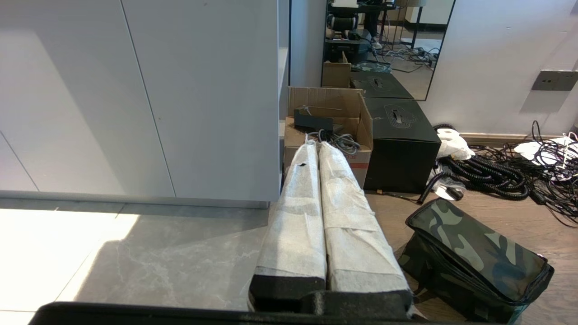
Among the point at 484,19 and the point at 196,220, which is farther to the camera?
the point at 484,19

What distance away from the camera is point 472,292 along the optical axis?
2.344 ft

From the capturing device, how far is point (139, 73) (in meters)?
0.718

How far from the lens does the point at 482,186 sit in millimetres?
1202

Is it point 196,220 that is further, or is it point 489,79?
point 489,79

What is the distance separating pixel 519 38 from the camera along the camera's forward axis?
1.205m

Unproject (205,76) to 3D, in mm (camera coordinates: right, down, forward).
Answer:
(-223, -225, 716)

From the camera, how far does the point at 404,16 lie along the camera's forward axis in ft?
3.802

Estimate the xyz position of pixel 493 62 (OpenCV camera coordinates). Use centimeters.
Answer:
(86.4, -45.7, 126.4)

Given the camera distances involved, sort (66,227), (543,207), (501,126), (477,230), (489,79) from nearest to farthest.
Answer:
(477,230), (66,227), (543,207), (489,79), (501,126)

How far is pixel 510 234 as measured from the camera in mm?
1026

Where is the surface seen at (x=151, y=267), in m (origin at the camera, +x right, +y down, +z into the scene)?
(-0.438, 0.305, 0.871)

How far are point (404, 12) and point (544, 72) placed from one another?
0.710 m

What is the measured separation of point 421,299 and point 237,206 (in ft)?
2.189

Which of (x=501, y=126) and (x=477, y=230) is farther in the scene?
(x=501, y=126)

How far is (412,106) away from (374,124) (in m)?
0.266

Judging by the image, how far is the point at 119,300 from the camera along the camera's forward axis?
0.779 m

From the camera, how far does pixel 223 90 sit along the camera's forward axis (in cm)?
73.6

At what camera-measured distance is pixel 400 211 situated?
110.6 centimetres

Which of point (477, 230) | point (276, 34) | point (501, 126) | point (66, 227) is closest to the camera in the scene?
point (276, 34)

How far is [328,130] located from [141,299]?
0.776 m

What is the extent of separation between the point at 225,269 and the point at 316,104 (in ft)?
2.327

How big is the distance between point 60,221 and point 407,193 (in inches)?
51.40
